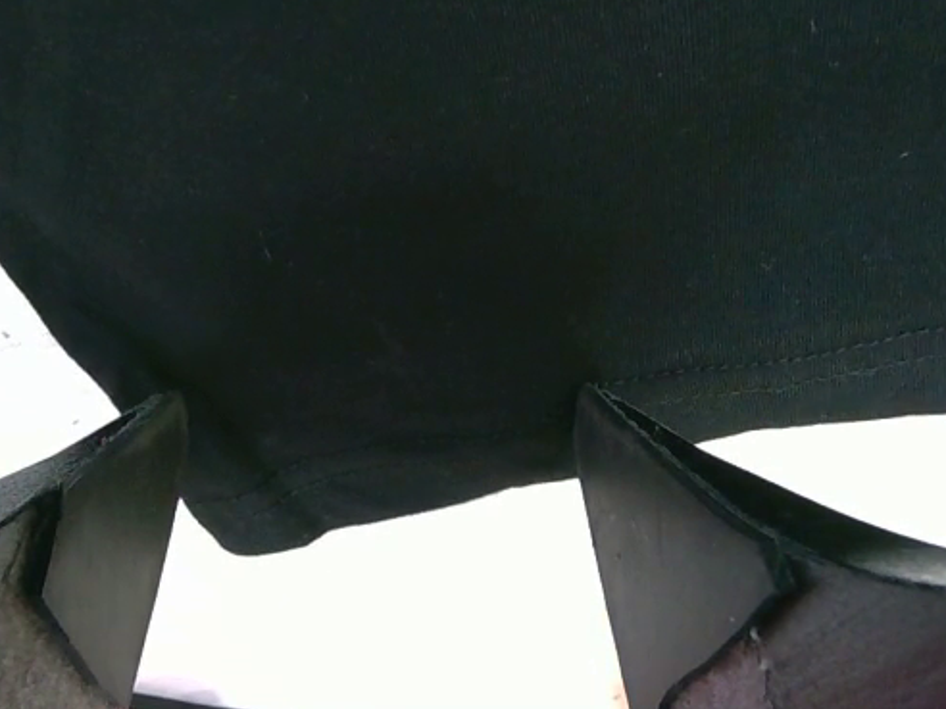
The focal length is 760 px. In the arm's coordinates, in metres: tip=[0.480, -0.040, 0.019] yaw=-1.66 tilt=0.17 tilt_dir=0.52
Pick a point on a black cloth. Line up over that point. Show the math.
Black cloth: pixel (372, 146)
Spot straight below the gripper: (377, 402)
Error right in the picture: about 0.000 m
Error up in the picture: about 0.057 m
Picture right, in the arm's axes = (cos(yaw), sin(yaw)) = (cos(-1.66), sin(-1.66)) = (-0.089, -0.996)
Picture up, in the arm's axes = (-sin(yaw), cos(yaw)) = (0.996, -0.089)
Move = error right * picture right + error up * picture up = 0.000 * (-0.089, -0.996) + 0.057 * (0.996, -0.089) = (0.057, -0.005) m
Target = tip + move = (0.480, -0.040) + (0.057, -0.005) = (0.537, -0.045) m
Length of the move = sqrt(0.057^2 + (-0.005)^2) = 0.057 m
Lined up before the move (within 0.02 m)? 0.057 >= 0.02, so no
